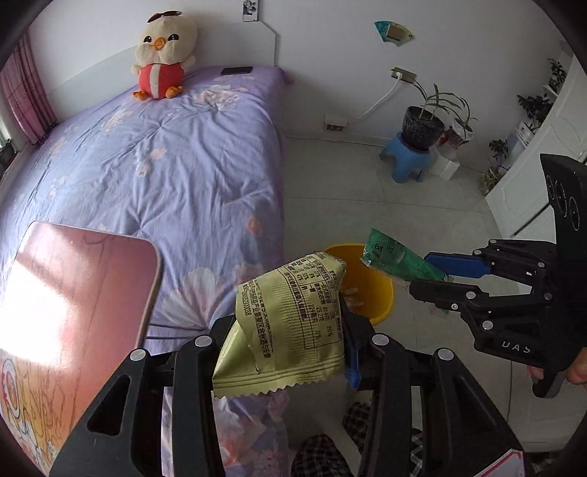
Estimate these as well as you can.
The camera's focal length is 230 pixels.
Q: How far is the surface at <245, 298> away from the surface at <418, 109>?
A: It comes to 1439 mm.
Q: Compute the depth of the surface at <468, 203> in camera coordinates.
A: The camera is 1271 mm from the surface at <468, 203>.
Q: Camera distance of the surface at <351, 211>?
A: 1122 mm from the camera.
